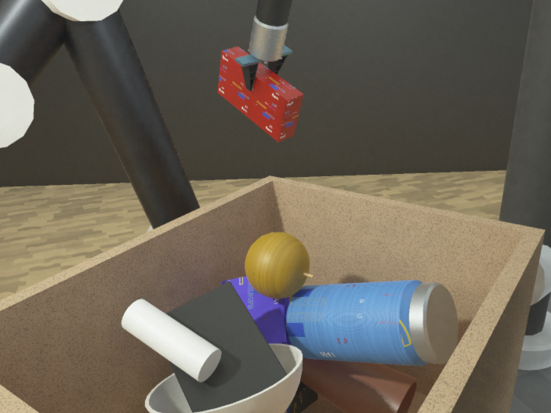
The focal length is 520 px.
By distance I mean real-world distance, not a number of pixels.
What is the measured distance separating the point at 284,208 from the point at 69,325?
0.934 ft

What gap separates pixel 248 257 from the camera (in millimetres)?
472

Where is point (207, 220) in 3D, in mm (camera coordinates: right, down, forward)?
(-69, 14, 521)

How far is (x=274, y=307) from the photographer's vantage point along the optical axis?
0.497 metres

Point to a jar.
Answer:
(375, 322)

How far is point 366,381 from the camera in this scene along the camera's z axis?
19.52 inches

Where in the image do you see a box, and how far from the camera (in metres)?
(264,98), 0.889 metres

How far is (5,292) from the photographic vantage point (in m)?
1.976

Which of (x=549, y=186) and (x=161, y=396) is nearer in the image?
(x=161, y=396)

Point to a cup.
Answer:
(363, 393)

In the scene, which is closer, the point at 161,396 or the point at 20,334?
the point at 20,334

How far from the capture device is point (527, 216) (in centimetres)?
57.8

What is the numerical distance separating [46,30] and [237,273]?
0.310 m

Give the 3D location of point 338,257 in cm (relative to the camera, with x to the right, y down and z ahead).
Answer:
(7.2, 5.8, 58.6)

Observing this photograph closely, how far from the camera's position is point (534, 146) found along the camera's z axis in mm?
553

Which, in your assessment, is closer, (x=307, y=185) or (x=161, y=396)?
(x=161, y=396)

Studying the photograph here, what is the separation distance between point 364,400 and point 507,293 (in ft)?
0.626

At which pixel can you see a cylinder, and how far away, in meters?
(172, 339), 0.383 meters

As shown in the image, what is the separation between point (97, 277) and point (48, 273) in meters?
1.892

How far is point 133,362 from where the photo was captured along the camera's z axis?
47.3 cm

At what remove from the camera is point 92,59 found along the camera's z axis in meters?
0.484
